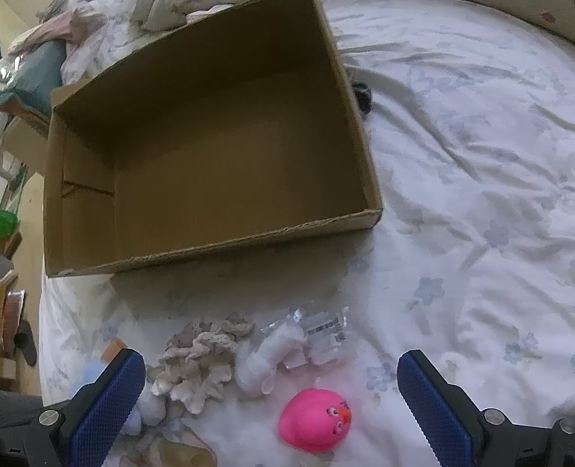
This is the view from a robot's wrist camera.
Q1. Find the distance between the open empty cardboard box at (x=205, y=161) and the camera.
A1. ~0.296m

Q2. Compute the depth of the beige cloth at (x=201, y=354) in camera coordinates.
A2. ~0.182m

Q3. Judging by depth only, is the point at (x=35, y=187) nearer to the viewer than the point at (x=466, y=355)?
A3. no

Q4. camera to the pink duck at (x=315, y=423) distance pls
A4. ~0.154m

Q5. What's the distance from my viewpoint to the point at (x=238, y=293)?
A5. ~0.253m

